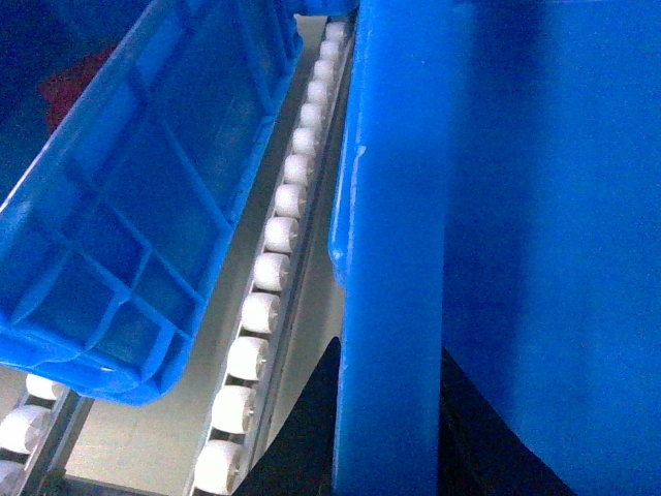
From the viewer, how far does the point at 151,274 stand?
26.0 centimetres

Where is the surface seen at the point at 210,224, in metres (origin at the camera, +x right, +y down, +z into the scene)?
(-0.101, -0.026, 0.325)

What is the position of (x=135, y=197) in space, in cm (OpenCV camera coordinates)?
(-11.8, -3.5, 23.9)

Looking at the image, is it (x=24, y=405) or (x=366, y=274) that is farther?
(x=24, y=405)

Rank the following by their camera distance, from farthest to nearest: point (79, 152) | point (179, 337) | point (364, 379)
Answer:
1. point (179, 337)
2. point (79, 152)
3. point (364, 379)

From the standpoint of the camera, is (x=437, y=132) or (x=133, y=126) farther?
(x=133, y=126)

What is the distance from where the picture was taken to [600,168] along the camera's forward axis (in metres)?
0.234

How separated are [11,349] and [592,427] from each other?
283 mm

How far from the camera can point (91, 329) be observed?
0.221 meters

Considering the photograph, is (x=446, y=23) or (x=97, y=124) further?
(x=97, y=124)

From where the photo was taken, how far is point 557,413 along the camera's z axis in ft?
0.671

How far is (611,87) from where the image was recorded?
0.223m

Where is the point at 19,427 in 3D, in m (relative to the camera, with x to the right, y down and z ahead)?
(-0.235, 0.124, 0.304)

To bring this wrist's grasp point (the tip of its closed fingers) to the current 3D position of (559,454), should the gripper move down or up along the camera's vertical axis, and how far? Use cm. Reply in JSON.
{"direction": "down", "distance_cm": 7.1}

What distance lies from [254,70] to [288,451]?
14.65 inches

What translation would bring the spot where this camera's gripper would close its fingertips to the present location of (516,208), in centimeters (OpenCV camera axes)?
(8.7, -5.0, 12.6)

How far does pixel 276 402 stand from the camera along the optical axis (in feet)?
0.988

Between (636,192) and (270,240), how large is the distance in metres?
0.262

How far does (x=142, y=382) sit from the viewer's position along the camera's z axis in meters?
0.265

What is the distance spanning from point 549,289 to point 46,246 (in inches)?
9.45

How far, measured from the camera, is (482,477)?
0.209 ft

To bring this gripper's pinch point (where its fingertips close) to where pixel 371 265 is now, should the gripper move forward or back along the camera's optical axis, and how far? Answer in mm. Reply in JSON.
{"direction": "back", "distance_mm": 33}

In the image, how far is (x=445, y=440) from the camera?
0.248ft

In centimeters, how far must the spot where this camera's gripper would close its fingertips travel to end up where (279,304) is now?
24.1

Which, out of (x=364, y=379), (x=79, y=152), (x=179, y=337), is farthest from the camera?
(x=179, y=337)

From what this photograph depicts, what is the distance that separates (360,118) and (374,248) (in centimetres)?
2.3

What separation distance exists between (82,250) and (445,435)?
0.195m
